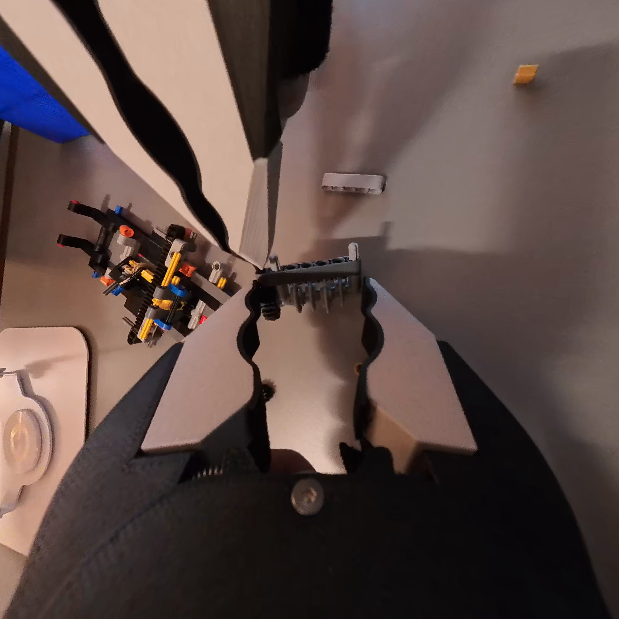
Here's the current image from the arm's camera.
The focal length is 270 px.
### Depth of the surface at (40, 284) minus depth of the surface at (215, 148)?
About 0.222 m.

### Depth of the surface at (15, 74) minus depth of the surface at (428, 506)?
About 0.150 m.

### Depth of the surface at (346, 161) minus depth of the surface at (475, 237)?
About 0.029 m.

### Compute the depth of the surface at (550, 117) in camera coordinates.
About 0.137 m.

### Using depth, how far is the surface at (215, 148) from the surface at (550, 117)?
About 0.171 m.

